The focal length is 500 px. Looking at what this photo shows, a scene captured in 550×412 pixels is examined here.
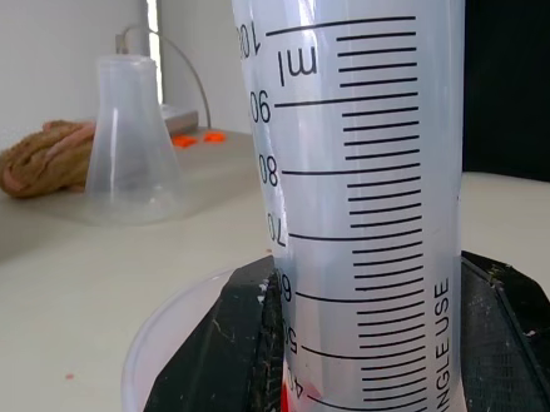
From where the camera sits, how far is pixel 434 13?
7.1cm

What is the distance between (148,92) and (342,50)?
389mm

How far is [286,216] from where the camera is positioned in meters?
0.082

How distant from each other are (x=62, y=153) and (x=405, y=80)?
458 mm

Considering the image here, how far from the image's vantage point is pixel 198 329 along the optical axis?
7.4 cm

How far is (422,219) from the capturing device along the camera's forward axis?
0.076 m

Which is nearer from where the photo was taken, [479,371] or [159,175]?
[479,371]

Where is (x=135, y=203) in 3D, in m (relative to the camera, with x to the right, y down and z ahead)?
(-0.118, -0.002, 0.433)

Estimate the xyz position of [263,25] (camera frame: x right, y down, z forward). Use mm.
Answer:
(-2, -27, 75)

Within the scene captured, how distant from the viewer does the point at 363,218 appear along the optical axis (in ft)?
0.245

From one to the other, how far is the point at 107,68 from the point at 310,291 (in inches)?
15.14

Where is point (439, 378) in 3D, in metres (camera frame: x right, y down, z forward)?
(0.029, 0.030, 0.083)

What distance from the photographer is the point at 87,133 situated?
0.484m

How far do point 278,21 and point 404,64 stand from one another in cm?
1.9

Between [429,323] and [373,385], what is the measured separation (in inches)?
0.55

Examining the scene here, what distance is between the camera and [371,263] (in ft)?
0.250

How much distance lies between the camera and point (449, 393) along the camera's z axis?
8.5 cm

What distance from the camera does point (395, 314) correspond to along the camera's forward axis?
0.256ft

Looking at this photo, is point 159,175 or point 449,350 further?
point 159,175

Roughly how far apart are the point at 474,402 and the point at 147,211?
386 mm
